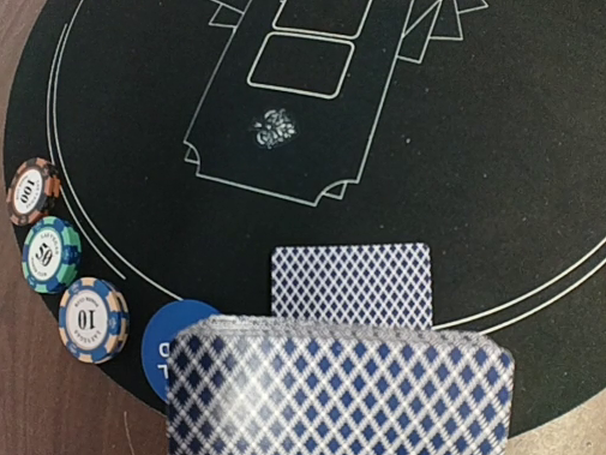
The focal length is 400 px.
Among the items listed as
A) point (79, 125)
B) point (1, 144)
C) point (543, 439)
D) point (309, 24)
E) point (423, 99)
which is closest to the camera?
point (543, 439)

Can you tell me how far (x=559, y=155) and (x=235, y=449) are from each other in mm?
165

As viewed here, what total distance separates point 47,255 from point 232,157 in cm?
11.0

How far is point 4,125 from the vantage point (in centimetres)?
23.2

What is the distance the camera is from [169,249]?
177 millimetres

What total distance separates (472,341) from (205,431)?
48mm

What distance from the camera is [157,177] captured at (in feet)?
0.612

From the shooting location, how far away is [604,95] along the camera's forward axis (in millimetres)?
148

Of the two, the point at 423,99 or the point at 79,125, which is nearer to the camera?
the point at 423,99

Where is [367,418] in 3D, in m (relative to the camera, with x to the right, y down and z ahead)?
(0.010, 0.031, 0.059)

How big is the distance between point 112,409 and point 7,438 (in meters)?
0.100

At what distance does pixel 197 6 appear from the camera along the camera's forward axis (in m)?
0.208

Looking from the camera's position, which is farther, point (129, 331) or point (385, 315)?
point (129, 331)

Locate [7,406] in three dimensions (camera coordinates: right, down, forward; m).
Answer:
(-0.183, 0.105, 0.185)

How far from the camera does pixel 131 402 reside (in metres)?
0.168

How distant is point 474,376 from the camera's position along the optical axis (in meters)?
0.057

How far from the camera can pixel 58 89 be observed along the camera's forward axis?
0.221 m

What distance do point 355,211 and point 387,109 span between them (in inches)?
1.89

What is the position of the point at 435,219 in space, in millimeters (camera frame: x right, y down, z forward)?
(52, -4, 154)

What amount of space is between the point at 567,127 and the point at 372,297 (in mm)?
115

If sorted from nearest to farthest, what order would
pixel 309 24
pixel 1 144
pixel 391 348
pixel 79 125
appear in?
pixel 391 348 < pixel 309 24 < pixel 79 125 < pixel 1 144

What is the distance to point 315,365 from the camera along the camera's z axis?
6.3 cm

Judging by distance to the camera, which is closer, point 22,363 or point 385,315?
point 385,315
